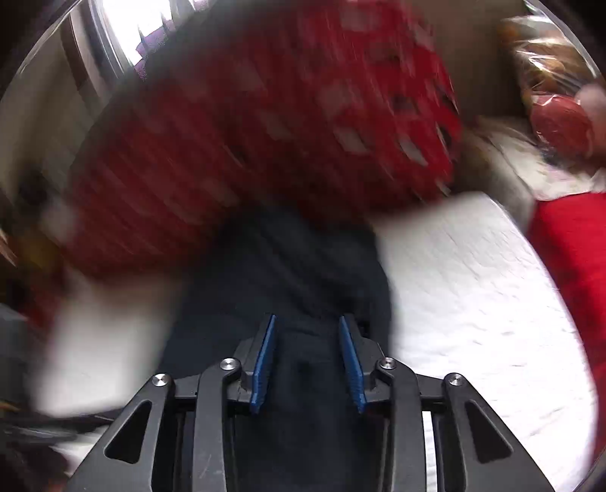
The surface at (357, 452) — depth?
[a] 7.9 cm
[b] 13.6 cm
a
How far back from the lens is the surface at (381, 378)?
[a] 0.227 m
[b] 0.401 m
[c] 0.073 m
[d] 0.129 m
c
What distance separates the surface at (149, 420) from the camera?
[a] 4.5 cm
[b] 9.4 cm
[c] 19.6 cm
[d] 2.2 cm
a
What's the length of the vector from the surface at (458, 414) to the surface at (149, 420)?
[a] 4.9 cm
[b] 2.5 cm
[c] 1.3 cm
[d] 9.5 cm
d
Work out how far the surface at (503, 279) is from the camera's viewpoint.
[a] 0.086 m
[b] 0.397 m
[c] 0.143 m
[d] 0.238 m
c
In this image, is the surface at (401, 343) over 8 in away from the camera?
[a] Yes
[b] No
b
